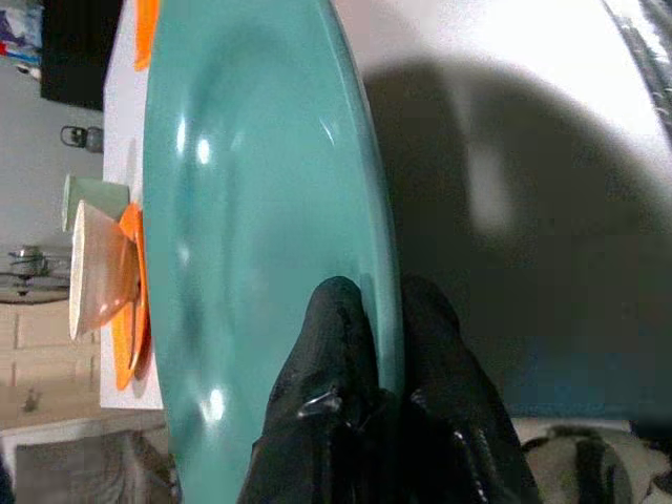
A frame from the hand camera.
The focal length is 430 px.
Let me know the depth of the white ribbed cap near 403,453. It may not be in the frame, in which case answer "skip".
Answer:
skip
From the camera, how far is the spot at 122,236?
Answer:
about 487 millimeters
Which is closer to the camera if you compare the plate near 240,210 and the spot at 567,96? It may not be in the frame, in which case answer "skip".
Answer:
the spot at 567,96
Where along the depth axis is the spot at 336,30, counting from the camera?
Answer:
about 72 millimeters
